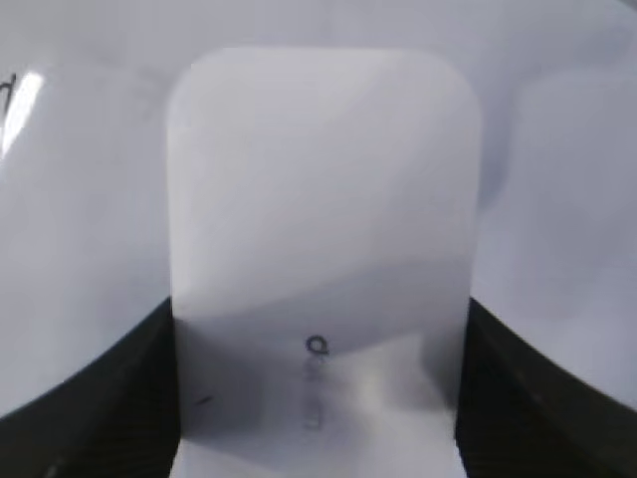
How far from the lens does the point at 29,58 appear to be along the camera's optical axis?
23.3cm

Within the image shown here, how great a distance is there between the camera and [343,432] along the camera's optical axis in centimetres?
10.5

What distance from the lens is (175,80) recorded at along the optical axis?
233mm

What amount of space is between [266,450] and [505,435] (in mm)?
51

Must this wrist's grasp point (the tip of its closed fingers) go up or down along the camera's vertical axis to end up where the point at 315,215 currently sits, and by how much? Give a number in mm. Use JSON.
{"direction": "up", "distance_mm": 26}

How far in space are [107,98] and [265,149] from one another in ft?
0.581

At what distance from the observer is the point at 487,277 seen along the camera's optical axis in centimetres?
24.5

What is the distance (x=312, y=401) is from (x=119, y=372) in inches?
1.58

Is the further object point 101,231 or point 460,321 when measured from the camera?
point 101,231

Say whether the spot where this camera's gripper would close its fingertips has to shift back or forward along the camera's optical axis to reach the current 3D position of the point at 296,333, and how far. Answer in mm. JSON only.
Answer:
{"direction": "back", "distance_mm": 22}

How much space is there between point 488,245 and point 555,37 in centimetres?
10.3

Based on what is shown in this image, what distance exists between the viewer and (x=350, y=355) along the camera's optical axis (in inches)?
3.94

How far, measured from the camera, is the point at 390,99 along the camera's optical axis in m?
0.088

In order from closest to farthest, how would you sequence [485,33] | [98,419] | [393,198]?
1. [98,419]
2. [393,198]
3. [485,33]

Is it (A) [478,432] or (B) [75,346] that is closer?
(A) [478,432]

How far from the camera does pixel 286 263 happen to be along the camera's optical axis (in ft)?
0.311

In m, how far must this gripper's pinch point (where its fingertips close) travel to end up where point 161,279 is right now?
0.147

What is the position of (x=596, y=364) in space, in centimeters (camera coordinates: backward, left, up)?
(-25.0, -14.0, -7.3)

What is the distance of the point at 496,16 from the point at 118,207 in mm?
203

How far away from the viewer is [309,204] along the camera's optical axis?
9.2 cm

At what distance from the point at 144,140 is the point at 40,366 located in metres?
0.128

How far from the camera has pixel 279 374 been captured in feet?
0.334

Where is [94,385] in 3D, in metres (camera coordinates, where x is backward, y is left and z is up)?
(-0.079, 0.036, -0.026)

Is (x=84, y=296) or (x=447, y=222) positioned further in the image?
(x=84, y=296)

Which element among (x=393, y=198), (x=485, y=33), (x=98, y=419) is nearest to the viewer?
(x=98, y=419)

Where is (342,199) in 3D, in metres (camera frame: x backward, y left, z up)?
(-0.092, -0.004, 0.004)

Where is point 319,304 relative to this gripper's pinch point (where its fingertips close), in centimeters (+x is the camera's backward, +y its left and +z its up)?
(2.4, -0.1, 0.9)
